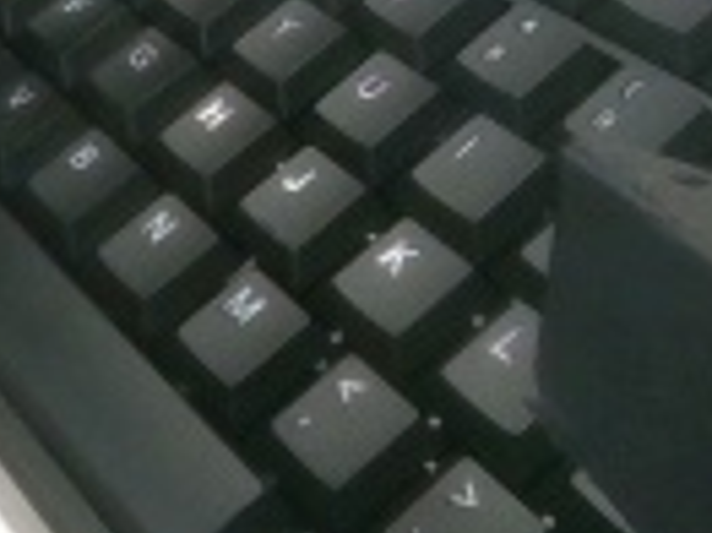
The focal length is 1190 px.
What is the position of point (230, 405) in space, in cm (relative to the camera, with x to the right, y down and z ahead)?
(-1.6, 1.8, 15.4)

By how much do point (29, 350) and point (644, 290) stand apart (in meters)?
0.097

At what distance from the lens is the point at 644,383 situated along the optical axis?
92 mm

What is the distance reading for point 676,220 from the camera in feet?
0.290

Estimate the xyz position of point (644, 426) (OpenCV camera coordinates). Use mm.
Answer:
(20, 11, 93)

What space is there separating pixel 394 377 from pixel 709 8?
0.069 meters

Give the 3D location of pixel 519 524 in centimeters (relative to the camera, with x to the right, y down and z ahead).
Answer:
(1.7, 2.8, 14.0)

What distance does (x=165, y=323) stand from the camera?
16.4cm

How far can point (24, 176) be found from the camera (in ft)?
0.592

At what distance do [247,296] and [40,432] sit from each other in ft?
0.109

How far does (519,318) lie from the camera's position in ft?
0.504

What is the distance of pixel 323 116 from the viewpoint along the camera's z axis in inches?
6.88

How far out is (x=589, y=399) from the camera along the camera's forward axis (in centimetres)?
9.9

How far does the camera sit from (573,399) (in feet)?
0.333

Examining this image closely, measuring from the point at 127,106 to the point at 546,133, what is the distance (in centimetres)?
6.2

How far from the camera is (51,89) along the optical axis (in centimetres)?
18.6

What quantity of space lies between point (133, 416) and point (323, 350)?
0.026 meters

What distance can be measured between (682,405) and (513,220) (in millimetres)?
77
